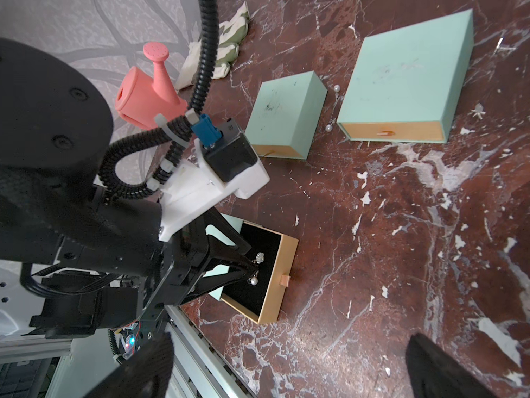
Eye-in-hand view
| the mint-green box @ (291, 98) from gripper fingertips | 26.3 centimetres |
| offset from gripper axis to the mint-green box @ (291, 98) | right by 0.3 centimetres / up by 6.9 centimetres |
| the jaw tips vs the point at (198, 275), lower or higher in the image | lower |
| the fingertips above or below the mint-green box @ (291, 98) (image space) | below |
